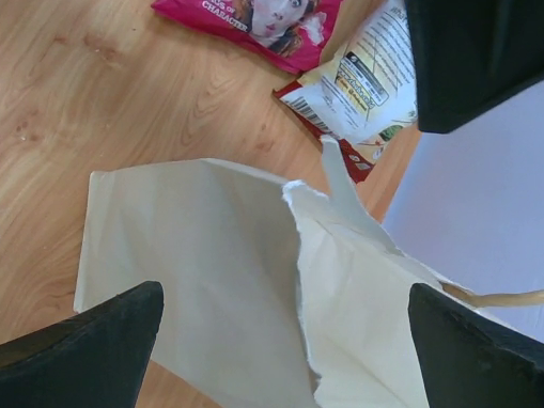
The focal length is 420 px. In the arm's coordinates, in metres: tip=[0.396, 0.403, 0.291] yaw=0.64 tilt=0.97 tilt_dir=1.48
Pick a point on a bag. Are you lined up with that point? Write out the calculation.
Bag: pixel (358, 97)
Going straight down, the gripper lands at: (63, 214)
Error right in the image: about 0.274 m
Error up in the image: about 0.107 m
Image right, in the arm's axes = (cos(yaw), sin(yaw)) = (cos(0.64), sin(0.64)) = (0.802, 0.597)
Image up, in the arm's axes = (-sin(yaw), cos(yaw)) = (-0.597, 0.802)
Move = error right * image right + error up * image up = 0.274 * (0.802, 0.597) + 0.107 * (-0.597, 0.802) = (0.156, 0.249) m
Goal = tip + move = (0.396, 0.403) + (0.156, 0.249) = (0.552, 0.652) m
Distance to move = sqrt(0.156^2 + 0.249^2) = 0.294 m
Lined up (within 0.02 m)? 0.294 >= 0.02, so no
